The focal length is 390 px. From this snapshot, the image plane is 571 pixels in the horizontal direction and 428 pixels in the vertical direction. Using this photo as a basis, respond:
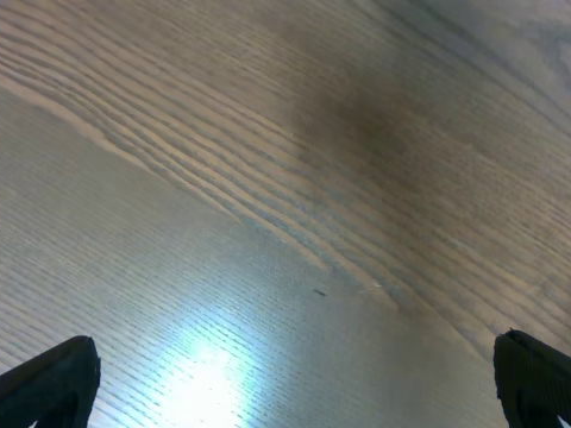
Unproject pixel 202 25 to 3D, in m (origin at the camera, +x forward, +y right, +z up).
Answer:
(0.310, -0.065, 0.150)

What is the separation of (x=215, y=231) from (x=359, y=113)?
0.146 meters

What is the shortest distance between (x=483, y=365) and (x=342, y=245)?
147mm

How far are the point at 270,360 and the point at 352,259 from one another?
10.0 centimetres

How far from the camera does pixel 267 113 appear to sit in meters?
0.305

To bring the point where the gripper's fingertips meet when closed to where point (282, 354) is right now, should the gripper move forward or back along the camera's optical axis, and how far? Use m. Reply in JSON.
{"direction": "forward", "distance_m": 0.201}

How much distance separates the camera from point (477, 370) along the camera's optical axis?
293mm

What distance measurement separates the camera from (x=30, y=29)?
1.023 ft

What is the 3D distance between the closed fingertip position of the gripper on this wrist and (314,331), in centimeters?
21.0

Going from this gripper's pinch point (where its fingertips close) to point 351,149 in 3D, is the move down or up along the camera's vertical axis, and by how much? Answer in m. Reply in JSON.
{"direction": "up", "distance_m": 0.085}

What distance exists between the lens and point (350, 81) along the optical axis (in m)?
0.306

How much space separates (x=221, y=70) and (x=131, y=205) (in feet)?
0.414

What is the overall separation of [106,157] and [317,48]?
186 mm

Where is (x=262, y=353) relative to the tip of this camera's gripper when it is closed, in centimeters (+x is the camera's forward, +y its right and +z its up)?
(20.1, -2.2, -7.3)

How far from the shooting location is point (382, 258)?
298 millimetres

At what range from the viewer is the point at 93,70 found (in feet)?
1.015

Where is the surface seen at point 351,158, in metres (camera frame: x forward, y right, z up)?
(0.303, 0.052, 0.044)

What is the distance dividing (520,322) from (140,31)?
14.93 inches

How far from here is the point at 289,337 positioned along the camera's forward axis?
0.297 meters

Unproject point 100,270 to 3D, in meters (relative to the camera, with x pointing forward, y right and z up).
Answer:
(0.301, -0.140, -0.043)

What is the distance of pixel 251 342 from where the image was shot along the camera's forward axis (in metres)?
0.297

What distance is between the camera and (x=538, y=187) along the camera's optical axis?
29.9 cm
